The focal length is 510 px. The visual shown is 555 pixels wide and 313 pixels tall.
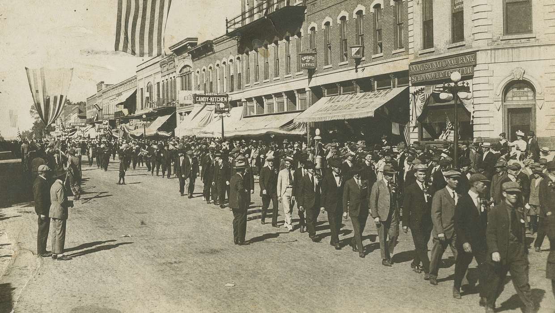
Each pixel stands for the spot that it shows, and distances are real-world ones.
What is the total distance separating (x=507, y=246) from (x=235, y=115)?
32924 mm

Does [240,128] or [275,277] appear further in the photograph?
[240,128]

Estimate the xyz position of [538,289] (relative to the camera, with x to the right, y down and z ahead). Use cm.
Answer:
(378, 194, 740)

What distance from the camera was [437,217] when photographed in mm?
7789

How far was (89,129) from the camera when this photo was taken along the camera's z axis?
7669 cm

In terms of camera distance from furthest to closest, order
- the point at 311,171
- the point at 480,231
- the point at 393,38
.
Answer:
1. the point at 393,38
2. the point at 311,171
3. the point at 480,231

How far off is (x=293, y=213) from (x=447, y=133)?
8450mm

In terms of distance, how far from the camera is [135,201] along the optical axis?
61.3ft

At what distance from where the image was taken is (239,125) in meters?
36.2

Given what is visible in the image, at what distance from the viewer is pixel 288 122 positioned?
97.9 feet

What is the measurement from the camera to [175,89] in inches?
2028

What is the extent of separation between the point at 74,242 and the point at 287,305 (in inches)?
267

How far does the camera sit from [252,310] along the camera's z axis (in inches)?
261

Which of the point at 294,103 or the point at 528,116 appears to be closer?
the point at 528,116

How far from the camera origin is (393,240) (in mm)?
9320

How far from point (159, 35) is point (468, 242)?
6.26 meters

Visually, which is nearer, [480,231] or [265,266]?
[480,231]

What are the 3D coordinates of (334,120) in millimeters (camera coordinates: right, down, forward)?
(2895, -1843, 25797)

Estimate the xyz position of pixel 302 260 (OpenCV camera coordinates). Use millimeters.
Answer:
(464, 1937, 9461)

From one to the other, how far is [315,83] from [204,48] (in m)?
17.7

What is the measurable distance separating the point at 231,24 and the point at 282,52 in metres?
6.22

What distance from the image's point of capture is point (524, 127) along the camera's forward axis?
58.4 feet

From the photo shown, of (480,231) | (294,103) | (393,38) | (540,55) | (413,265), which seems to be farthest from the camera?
(294,103)
